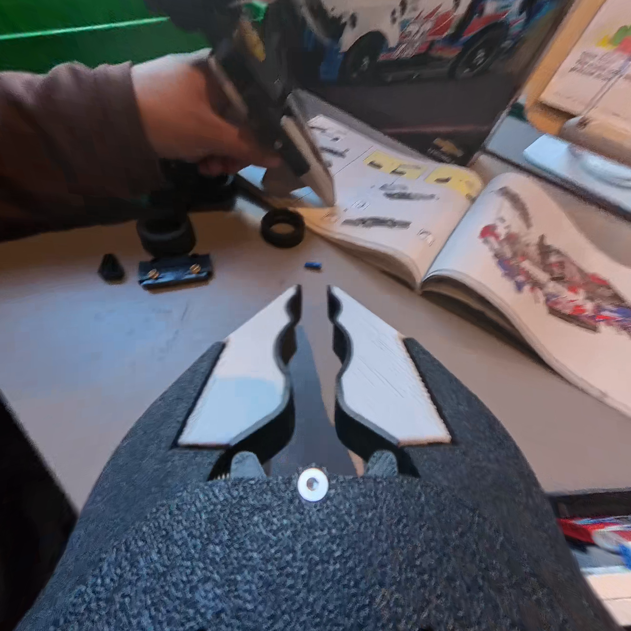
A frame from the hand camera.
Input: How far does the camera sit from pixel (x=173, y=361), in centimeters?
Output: Around 19.1 cm
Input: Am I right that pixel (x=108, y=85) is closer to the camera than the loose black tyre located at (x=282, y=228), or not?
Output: Yes
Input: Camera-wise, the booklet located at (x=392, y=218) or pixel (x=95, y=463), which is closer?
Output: Pixel (x=95, y=463)
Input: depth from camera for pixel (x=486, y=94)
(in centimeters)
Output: Around 29.8 cm
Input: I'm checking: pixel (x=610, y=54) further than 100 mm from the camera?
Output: Yes
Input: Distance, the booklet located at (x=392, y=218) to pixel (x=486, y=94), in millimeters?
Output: Around 199 mm
